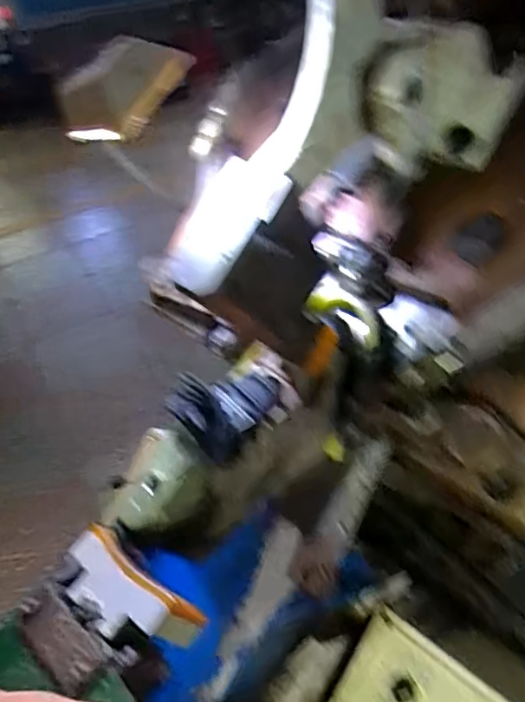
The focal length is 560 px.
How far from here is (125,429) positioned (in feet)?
6.67

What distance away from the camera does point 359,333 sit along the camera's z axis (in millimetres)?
561

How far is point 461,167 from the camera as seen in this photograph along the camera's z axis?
0.46 m

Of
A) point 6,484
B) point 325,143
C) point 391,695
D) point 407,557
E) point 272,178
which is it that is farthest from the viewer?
point 6,484

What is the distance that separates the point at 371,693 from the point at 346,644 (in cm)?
6.3

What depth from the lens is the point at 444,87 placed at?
0.44 m

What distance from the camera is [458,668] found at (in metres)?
0.61

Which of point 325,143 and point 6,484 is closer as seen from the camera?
point 325,143

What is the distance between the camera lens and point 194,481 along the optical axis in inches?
18.92

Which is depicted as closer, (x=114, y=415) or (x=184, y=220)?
(x=184, y=220)

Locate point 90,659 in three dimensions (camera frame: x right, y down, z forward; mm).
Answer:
(-124, 222, 421)

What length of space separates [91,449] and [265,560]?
4.840ft

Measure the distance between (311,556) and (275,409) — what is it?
0.499ft

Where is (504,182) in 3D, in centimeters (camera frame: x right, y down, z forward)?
(19.3, -13.4, 44.1)

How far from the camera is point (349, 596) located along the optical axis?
2.010ft

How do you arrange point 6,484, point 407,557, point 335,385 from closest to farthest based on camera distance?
point 335,385
point 407,557
point 6,484

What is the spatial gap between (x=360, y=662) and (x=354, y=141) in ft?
1.88

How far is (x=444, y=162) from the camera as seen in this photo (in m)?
0.46

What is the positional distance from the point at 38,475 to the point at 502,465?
1.98 m

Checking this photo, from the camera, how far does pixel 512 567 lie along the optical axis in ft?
2.36

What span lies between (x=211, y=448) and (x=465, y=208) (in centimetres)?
28.9

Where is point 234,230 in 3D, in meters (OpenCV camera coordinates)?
(-0.025, -0.107, 0.496)

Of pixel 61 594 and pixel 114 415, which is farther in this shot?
pixel 114 415
